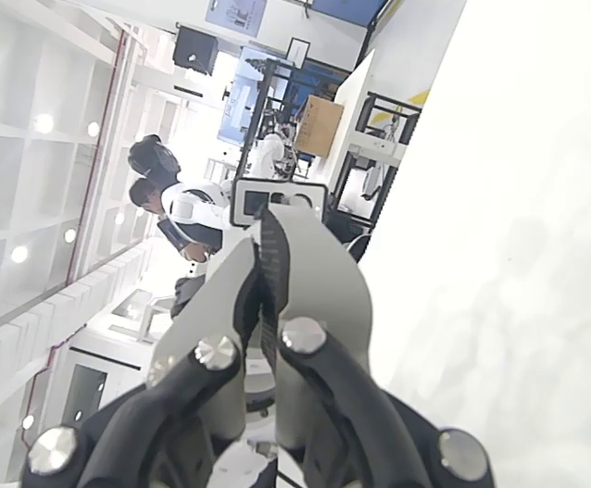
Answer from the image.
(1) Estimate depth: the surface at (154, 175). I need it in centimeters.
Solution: 186.4
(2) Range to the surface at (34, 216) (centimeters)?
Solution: 476.1
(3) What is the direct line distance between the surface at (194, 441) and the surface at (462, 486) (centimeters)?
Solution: 4.7
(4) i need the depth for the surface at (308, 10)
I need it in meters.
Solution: 4.584
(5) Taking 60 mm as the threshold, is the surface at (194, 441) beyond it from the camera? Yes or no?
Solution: yes
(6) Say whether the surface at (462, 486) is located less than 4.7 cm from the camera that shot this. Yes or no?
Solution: no
